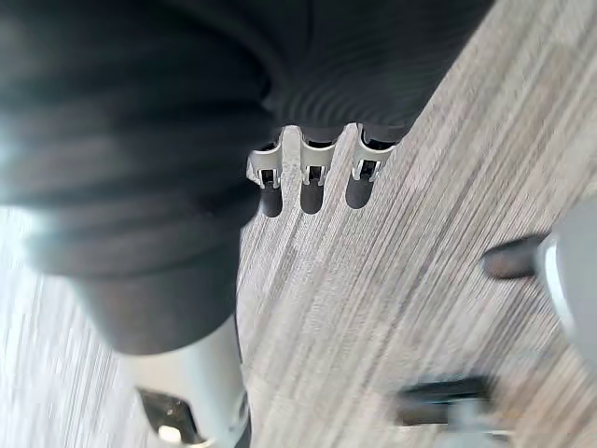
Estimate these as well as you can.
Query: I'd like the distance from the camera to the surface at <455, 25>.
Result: ~61 mm
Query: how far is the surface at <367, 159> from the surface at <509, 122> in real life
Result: ~505 mm
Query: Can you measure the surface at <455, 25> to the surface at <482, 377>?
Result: ~656 mm
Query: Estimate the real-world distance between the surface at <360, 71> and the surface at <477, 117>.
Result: ~565 mm
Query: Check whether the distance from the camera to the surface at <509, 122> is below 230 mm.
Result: no
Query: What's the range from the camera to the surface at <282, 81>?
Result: ~63 mm
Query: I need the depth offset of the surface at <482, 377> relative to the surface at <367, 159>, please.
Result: ~396 mm
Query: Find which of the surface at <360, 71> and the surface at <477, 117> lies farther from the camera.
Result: the surface at <477, 117>
